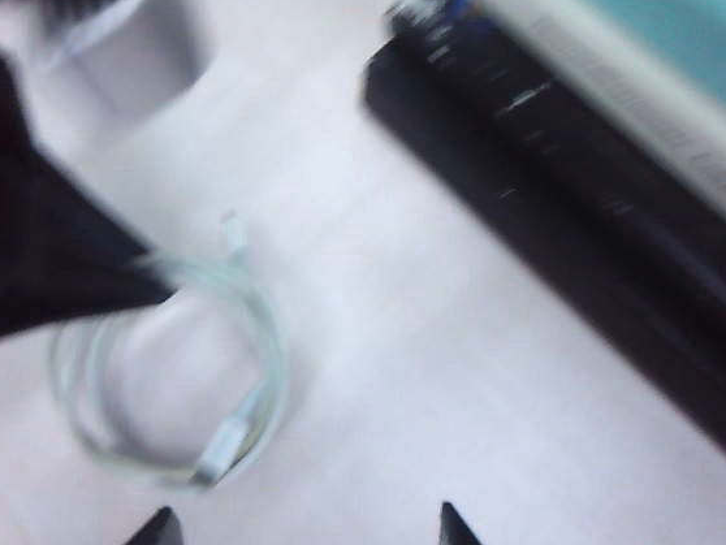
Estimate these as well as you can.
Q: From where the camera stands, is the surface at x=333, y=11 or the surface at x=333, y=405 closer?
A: The surface at x=333, y=405.
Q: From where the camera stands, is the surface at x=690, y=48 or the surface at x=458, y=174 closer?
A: The surface at x=690, y=48.
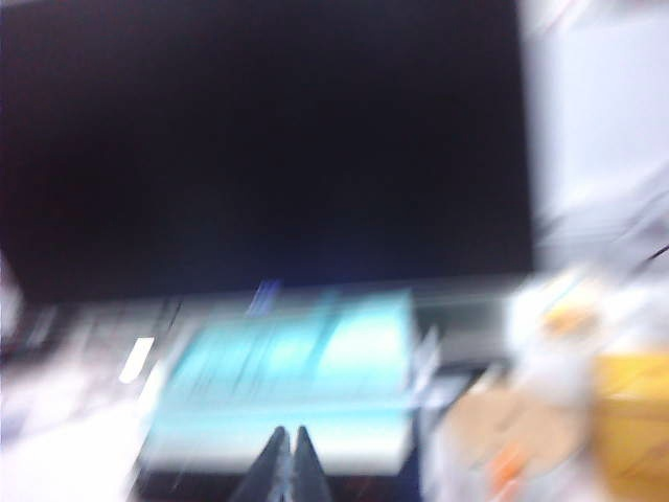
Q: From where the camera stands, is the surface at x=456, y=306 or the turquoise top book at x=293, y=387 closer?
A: The turquoise top book at x=293, y=387.
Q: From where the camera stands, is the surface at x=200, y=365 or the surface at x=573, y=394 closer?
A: The surface at x=573, y=394.
